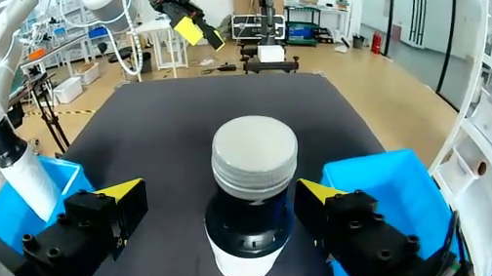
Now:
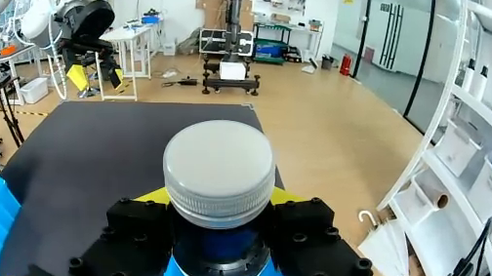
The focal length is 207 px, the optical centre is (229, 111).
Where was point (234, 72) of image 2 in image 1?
[273, 55]
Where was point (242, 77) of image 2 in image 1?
[281, 59]
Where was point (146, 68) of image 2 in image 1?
[183, 58]
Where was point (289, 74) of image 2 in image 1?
[323, 55]
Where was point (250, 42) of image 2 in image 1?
[282, 25]
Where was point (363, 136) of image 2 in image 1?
[402, 112]
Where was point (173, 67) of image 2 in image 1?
[209, 55]
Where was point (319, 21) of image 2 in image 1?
[346, 1]
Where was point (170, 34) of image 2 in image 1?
hidden
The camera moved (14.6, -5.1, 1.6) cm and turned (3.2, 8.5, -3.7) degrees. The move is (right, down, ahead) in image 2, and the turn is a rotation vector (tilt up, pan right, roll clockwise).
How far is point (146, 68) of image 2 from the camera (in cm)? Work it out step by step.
In image 1: (183, 58)
Lens distortion: too large to triangulate
Estimated depth ≈ 285.5 cm
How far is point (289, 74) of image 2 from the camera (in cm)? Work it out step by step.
In image 1: (323, 55)
Lens distortion: too large to triangulate
Estimated depth ≈ 336.9 cm
